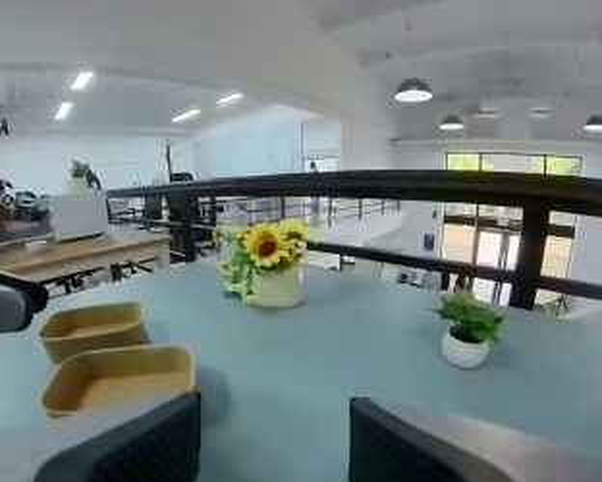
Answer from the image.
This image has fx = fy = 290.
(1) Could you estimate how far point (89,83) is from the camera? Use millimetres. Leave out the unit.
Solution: 3627
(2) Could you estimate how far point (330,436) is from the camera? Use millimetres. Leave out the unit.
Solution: 259
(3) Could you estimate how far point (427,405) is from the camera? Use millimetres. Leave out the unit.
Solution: 296
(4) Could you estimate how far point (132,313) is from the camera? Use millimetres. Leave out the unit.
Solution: 459
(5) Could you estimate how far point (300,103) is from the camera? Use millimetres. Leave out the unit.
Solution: 4236
